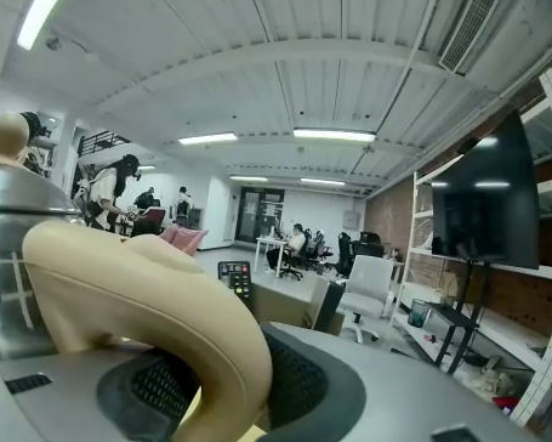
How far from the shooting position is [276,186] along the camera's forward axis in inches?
208.88

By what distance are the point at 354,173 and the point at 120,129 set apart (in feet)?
19.726

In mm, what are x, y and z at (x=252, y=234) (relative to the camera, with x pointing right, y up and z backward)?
(-644, -393, -5140)

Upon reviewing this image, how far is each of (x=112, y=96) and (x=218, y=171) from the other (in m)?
3.212

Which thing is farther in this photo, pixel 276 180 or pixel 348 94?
pixel 276 180

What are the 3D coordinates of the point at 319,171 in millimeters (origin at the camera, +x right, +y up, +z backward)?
(1267, 1397, -5270)

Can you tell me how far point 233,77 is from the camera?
6.839ft

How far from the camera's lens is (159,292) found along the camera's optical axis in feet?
0.181

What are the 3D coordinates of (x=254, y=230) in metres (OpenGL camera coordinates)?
(-0.610, -0.255, -5.148)

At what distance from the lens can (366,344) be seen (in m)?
1.637

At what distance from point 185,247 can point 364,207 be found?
202.81 inches

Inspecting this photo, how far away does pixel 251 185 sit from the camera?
5.253 m

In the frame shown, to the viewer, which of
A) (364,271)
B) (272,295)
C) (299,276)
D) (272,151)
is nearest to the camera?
(272,295)

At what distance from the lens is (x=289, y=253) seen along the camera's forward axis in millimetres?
3832

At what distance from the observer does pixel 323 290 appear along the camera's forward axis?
0.619 feet

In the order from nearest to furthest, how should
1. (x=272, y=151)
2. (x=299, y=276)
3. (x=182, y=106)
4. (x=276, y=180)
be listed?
(x=182, y=106) → (x=299, y=276) → (x=272, y=151) → (x=276, y=180)

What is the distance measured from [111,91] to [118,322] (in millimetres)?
3857

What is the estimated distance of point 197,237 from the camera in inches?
73.16

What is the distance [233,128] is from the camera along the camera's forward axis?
3507 millimetres

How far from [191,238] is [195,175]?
10.753 ft

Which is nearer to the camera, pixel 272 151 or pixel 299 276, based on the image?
pixel 299 276

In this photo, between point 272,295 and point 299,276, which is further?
point 299,276

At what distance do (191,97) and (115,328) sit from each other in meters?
3.394
